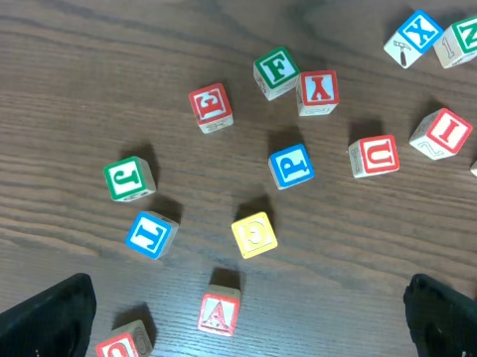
**Hey, how wide's the yellow cube at <251, 228> in cm? Reply in plain English.**
The yellow cube at <251, 228> measures 3.0 cm across.

**Find the depth of the red-lettered cube at <208, 98>. (in cm) Reply in plain English.**
The red-lettered cube at <208, 98> lies at roughly 27.2 cm from the camera.

**How much distance lies between the red-lettered cube at <208, 98> and the yellow cube at <251, 228>, point to point in cm? Reply in plain English.**
Taking depth into account, the red-lettered cube at <208, 98> and the yellow cube at <251, 228> are 11.4 cm apart.

